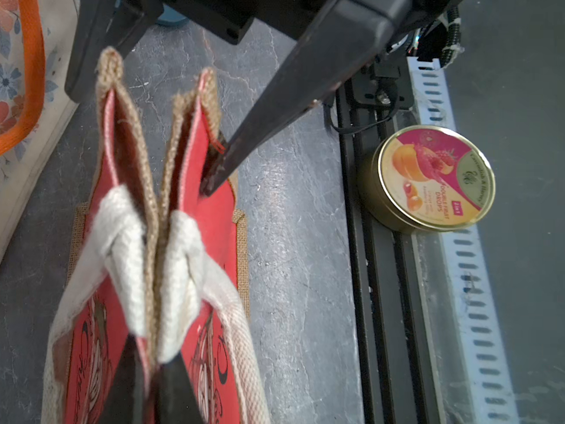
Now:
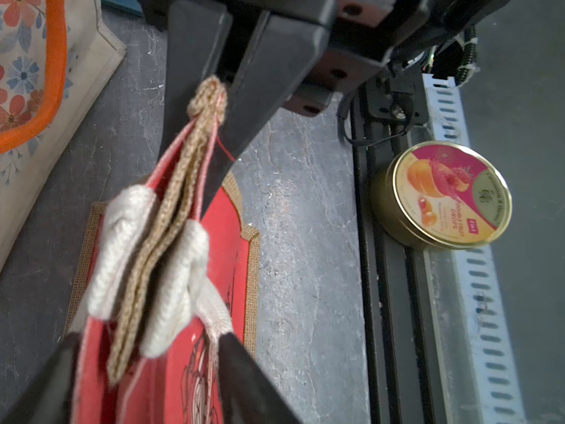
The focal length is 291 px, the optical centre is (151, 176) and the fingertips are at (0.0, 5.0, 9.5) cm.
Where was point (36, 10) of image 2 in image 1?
[13, 15]
